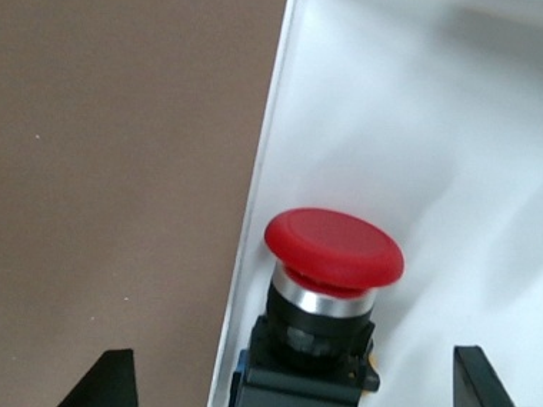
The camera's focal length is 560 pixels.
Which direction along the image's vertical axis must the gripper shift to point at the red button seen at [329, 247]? up
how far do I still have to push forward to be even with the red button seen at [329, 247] 0.026 metres
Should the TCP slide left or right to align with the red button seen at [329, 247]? right
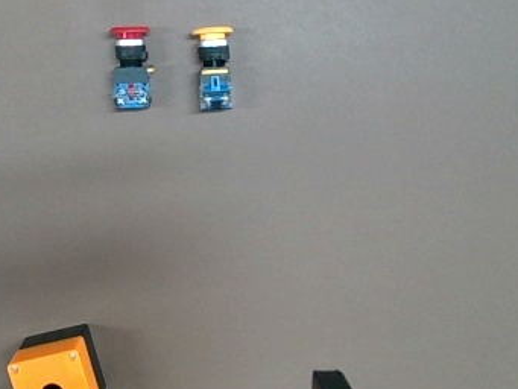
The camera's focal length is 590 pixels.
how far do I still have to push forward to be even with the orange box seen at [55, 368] 0.386 metres
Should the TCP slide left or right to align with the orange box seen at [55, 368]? left
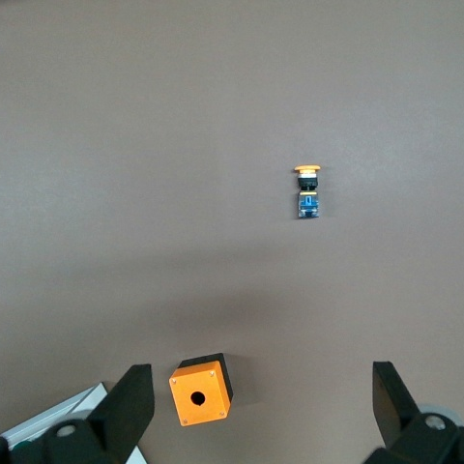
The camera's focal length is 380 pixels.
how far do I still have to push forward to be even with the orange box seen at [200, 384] 0.371 metres
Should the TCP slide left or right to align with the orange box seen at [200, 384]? left
